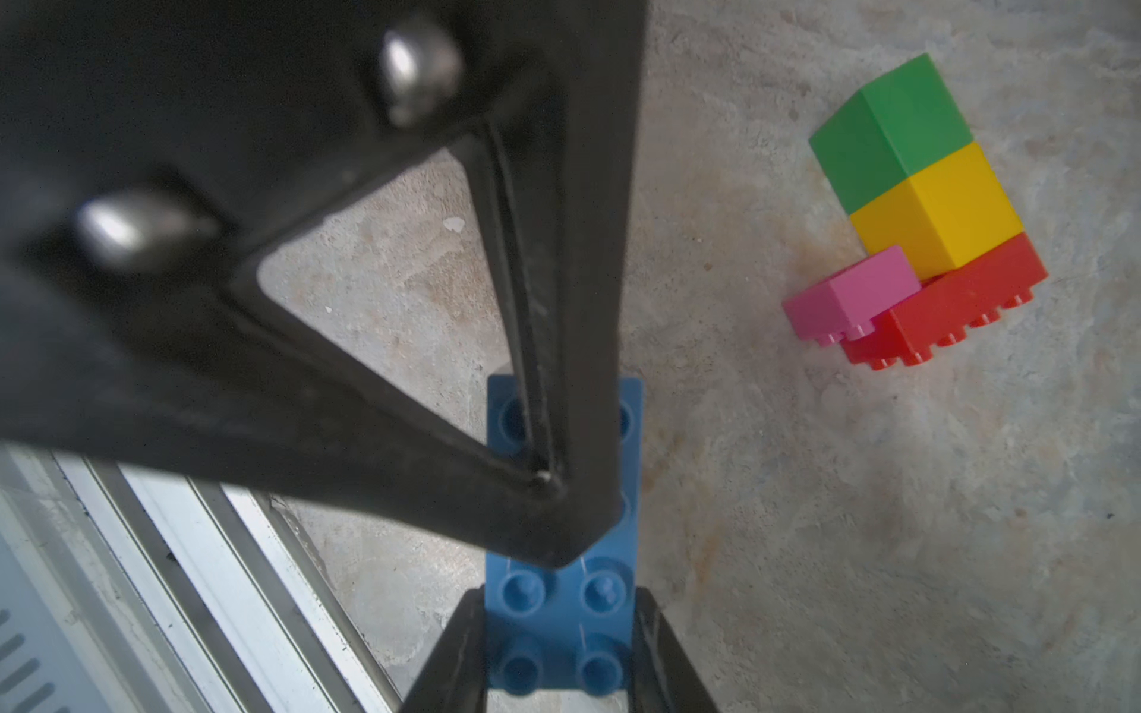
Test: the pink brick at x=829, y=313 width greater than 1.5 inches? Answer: no
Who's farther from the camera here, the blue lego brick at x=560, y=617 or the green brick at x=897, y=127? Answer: The more distant is the green brick.
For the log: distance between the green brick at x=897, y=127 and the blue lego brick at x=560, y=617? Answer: Roughly 20.7 centimeters in a straight line.
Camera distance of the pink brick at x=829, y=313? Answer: Estimated at 16.2 centimeters.
